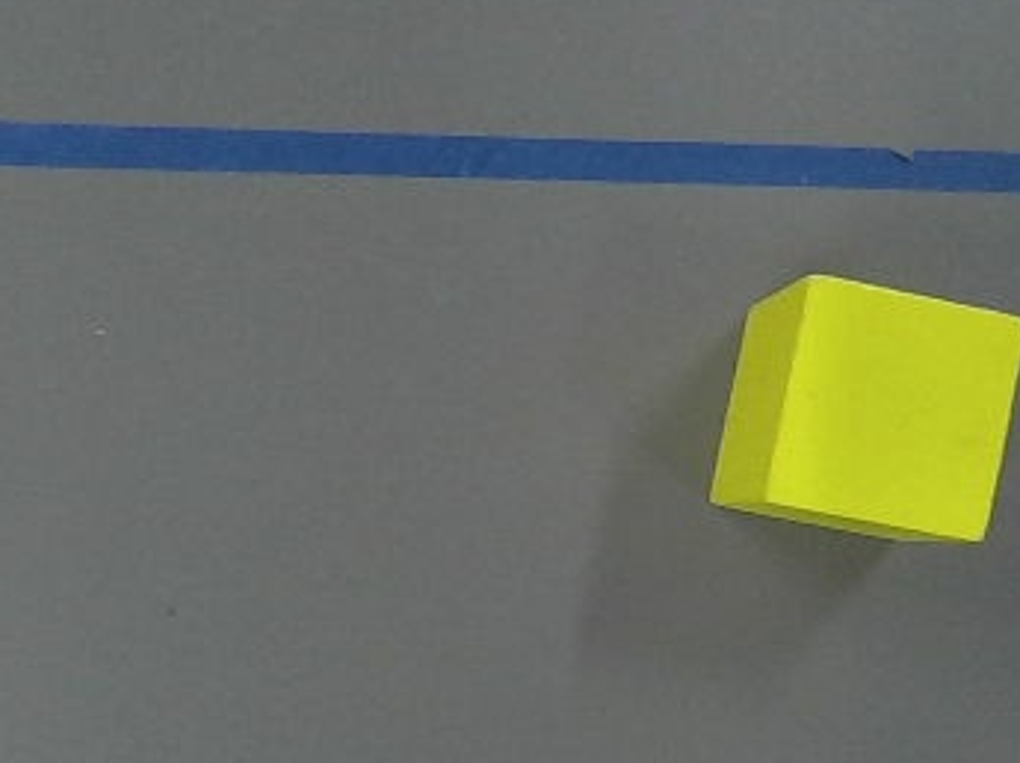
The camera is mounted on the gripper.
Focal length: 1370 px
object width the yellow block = 6.5 cm
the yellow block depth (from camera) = 28.9 cm
